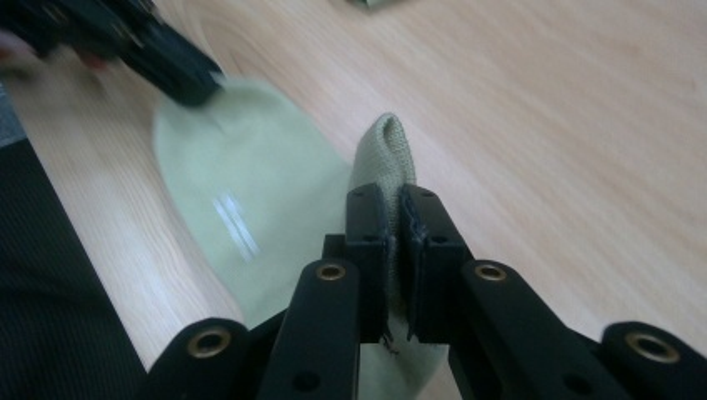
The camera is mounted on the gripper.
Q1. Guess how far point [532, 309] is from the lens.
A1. Approx. 6.2 centimeters.

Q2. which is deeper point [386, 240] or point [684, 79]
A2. Point [684, 79].

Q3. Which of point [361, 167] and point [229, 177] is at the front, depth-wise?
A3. Point [361, 167].

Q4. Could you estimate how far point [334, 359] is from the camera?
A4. Approx. 5.2 centimeters.

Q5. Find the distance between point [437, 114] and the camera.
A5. Approx. 22.1 centimeters.

